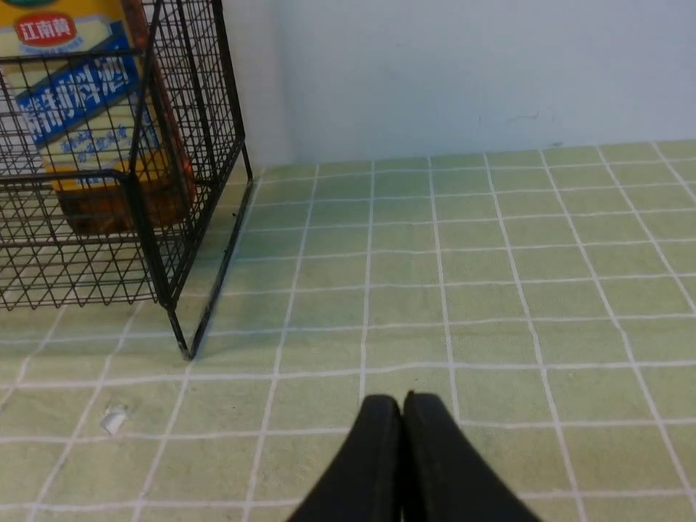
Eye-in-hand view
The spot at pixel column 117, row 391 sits 36.6 centimeters from the camera.
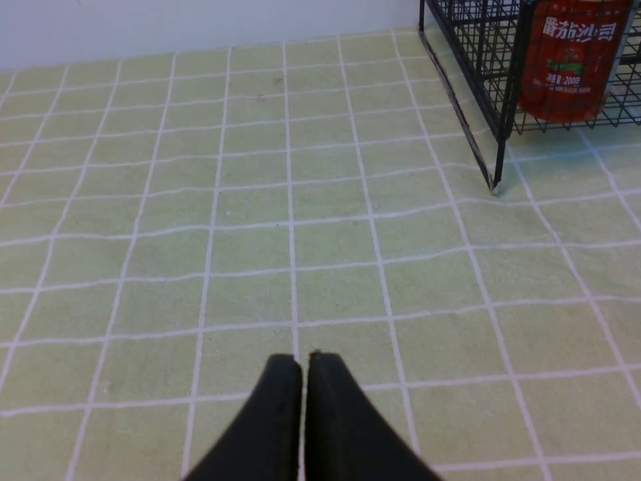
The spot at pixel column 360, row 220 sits 36.4 centimeters from the camera.
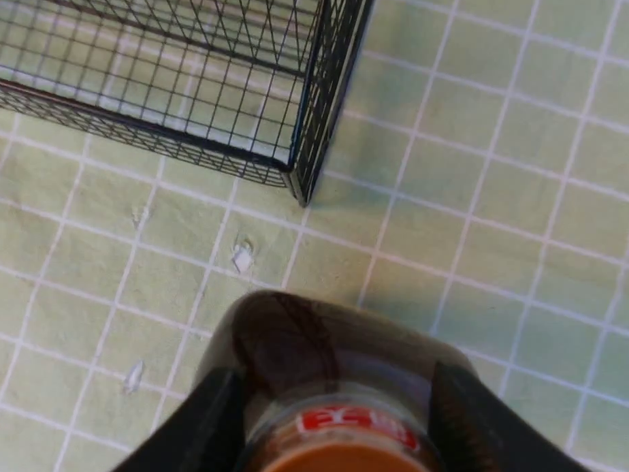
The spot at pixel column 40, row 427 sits 37.8 centimeters from the camera.
